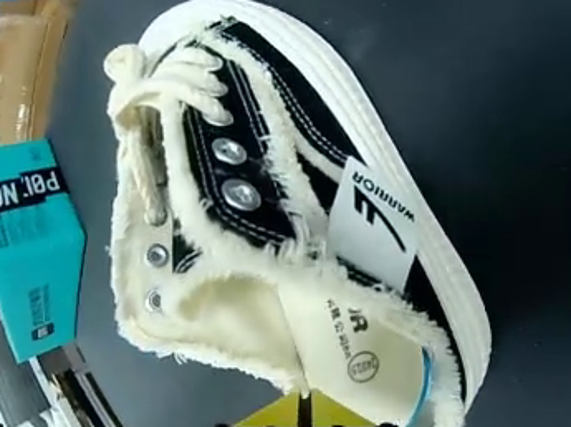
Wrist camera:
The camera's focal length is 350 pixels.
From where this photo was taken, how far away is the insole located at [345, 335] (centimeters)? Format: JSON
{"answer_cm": 13.3}
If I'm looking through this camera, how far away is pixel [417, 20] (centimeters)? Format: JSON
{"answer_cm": 13.3}
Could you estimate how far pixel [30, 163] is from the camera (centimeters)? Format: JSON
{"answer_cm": 42.0}
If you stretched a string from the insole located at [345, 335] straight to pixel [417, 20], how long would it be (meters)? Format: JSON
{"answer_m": 0.143}
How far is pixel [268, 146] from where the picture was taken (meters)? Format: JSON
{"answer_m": 0.112}
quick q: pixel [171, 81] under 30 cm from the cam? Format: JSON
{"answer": true}
